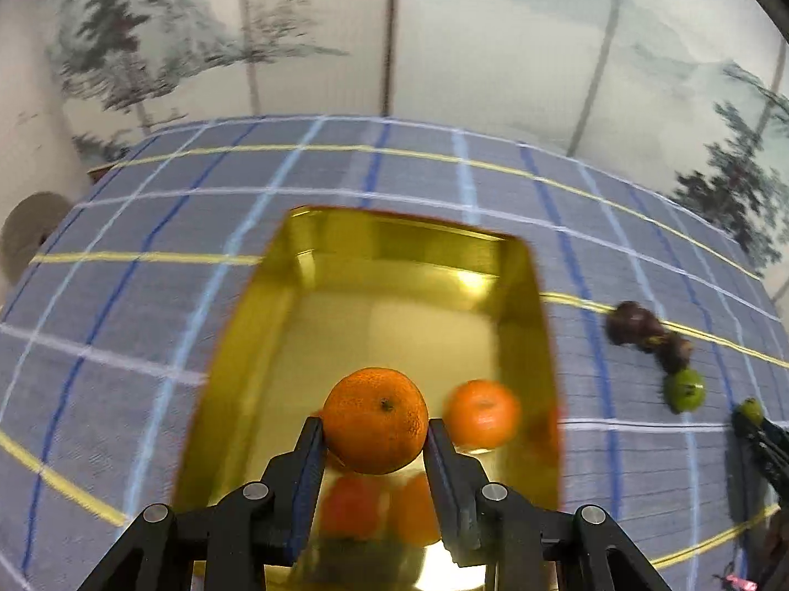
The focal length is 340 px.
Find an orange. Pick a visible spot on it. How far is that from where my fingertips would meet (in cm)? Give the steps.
Where the fingertips would meet: at (371, 426), depth ≈ 13.1 cm
Orange: at (376, 417), depth ≈ 10.5 cm
Forward = object depth - fingertip depth = 10.5 - 13.1 = -2.6 cm
Right of the fingertips ≈ 0.2 cm
Down from the fingertips ≈ -1.0 cm
Straight-line distance = √(forward² + right² + down²) = √((-2.6)² + 0.2² + (-1.0)²) = 2.8 cm
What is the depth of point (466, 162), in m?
0.373
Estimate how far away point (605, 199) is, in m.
0.366
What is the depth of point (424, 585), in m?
0.143
